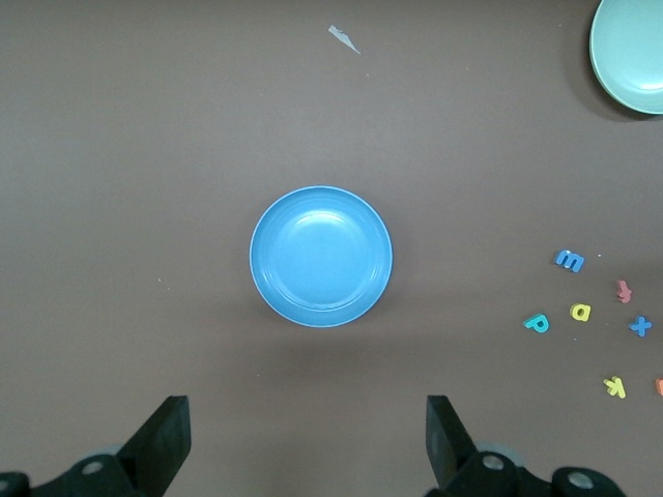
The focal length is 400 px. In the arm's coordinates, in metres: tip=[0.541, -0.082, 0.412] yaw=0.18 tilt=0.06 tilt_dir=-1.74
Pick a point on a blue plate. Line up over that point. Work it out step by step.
Blue plate: pixel (321, 243)
Going straight down, the gripper lands at: (333, 255)
Error right in the image ≈ -0.017 m
Error up in the image ≈ 0.017 m
Image right, in the arm's axes = (cos(yaw), sin(yaw)) = (cos(0.18), sin(0.18)) = (0.984, 0.179)
Image up, in the arm's axes = (-sin(yaw), cos(yaw)) = (-0.179, 0.984)
Move = error right × image right + error up × image up = -0.017 × (0.984, 0.179) + 0.017 × (-0.179, 0.984) = (-0.020, 0.014) m
New position = tip + move = (0.541, -0.082) + (-0.020, 0.014) = (0.521, -0.068) m
Length of the move = √((-0.020)² + 0.014²) = 0.024 m
Lined up before the move (within 0.02 m)? 0.024 ≥ 0.02, so no
